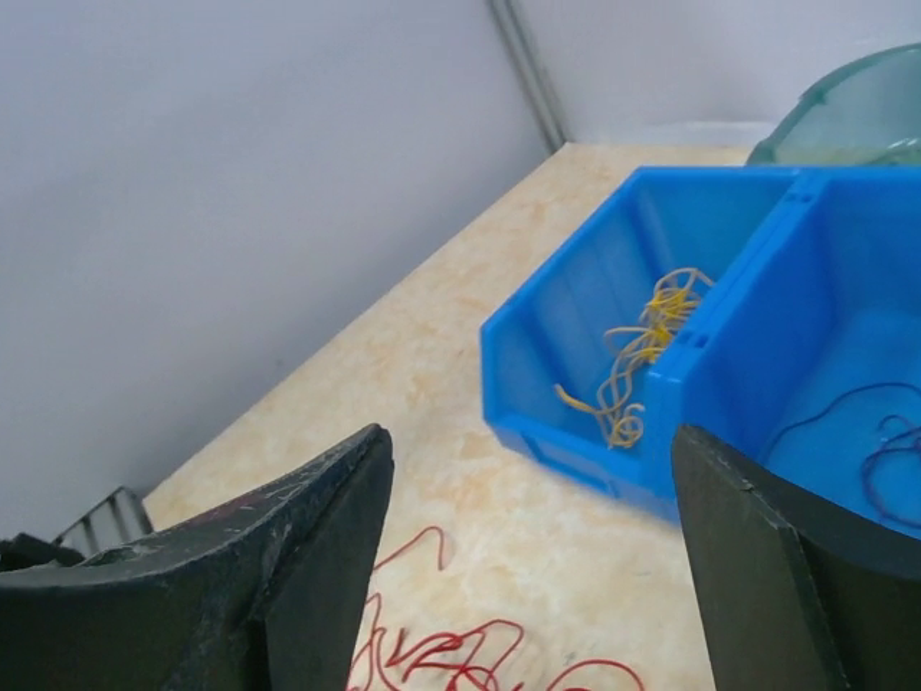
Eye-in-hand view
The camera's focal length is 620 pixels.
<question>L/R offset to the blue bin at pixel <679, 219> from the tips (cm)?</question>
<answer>right 10.9 cm</answer>
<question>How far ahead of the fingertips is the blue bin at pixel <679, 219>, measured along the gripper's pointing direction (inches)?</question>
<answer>12.9 in</answer>
